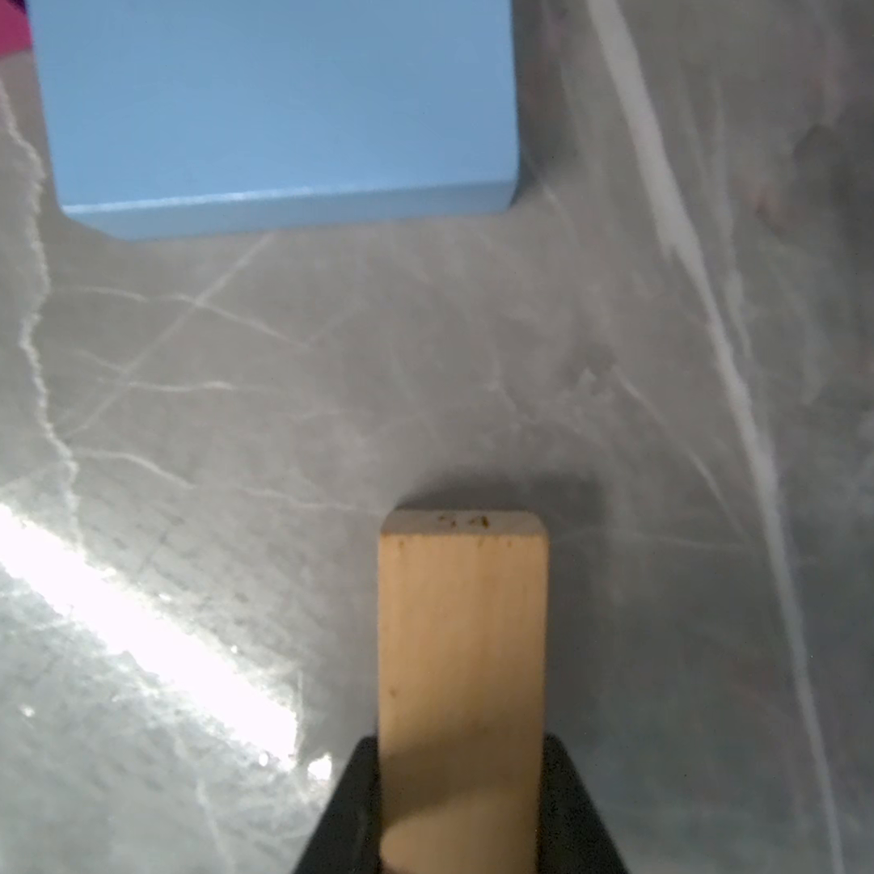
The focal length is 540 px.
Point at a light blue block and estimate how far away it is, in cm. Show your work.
Pixel: (249, 108)
Edge pixels: (44, 112), (516, 112)
Size in pixels = 516 - 44 = 472 px
Actual size ≈ 6.0 cm
Depth = focal length × actual size / size in pixels = 540 × 6.0 / 472 = 6.9 cm
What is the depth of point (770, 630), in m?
0.096
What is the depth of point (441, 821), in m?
0.079
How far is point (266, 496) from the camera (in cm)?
9.1
